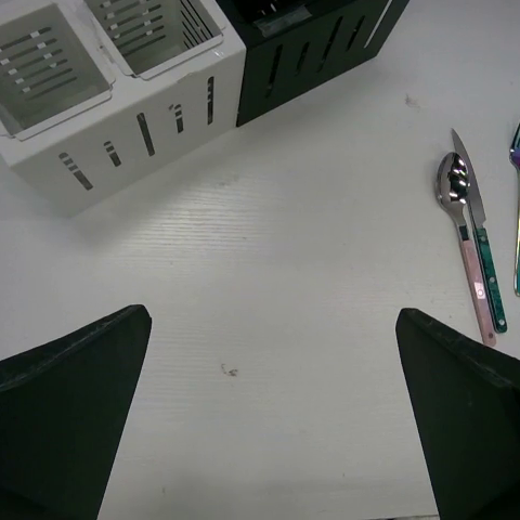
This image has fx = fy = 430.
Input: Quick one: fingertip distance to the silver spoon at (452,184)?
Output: roughly 0.362 metres
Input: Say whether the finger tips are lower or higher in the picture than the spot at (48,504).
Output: In the picture, the finger tips appear higher than the spot at (48,504).
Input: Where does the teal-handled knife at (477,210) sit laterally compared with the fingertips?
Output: It's 0.211 metres right.
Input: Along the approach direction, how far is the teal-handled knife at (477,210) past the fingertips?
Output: 0.261 metres in the pointing direction.
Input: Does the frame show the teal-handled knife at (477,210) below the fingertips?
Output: No.
